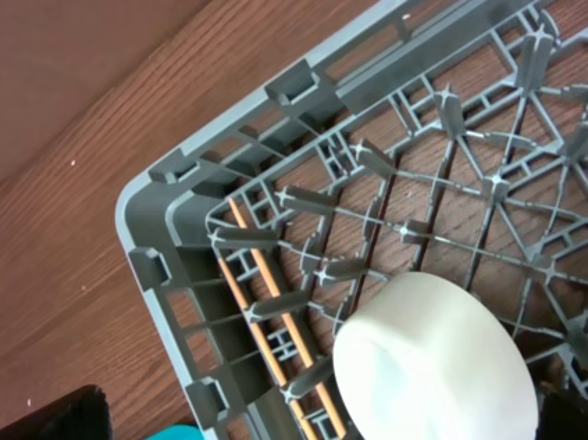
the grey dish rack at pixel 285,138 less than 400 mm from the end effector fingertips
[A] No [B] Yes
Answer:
B
